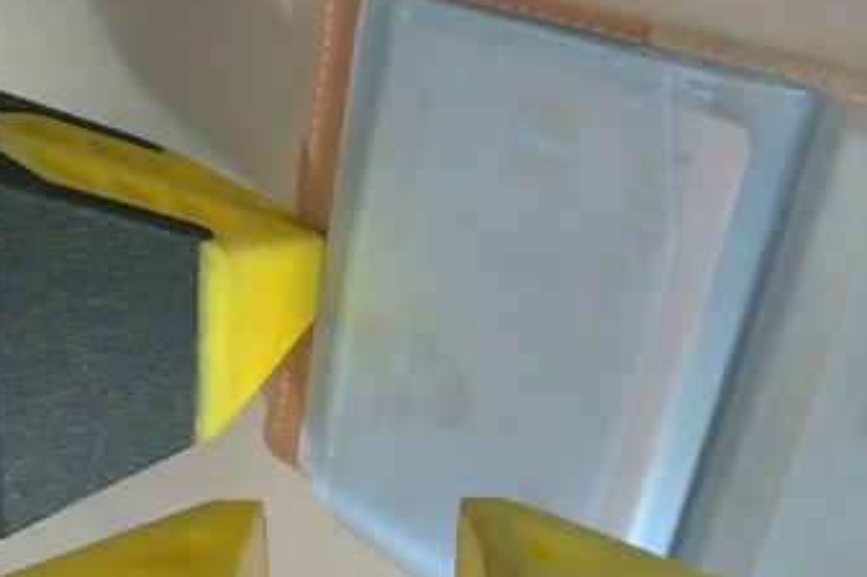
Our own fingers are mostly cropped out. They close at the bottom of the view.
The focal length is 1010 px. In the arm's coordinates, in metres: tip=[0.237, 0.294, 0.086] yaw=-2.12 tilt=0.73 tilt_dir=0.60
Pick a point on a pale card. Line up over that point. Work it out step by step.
Pale card: pixel (560, 242)
Spot straight below the gripper: (632, 371)
Error right in the picture: about -0.011 m
Error up in the picture: about 0.017 m
Picture right, in the arm's axes = (cos(yaw), sin(yaw)) = (cos(-2.12), sin(-2.12)) = (-0.522, -0.853)
Picture up, in the arm's axes = (-sin(yaw), cos(yaw)) = (0.853, -0.522)
Move = error right * picture right + error up * picture up = -0.011 * (-0.522, -0.853) + 0.017 * (0.853, -0.522) = (0.020, 0.001) m
New position = tip + move = (0.237, 0.294) + (0.020, 0.001) = (0.257, 0.295) m
Length of the move = sqrt(0.020^2 + 0.001^2) = 0.02002 m
Lined up before the move (within 0.02 m)? 0.02002 >= 0.02, so no
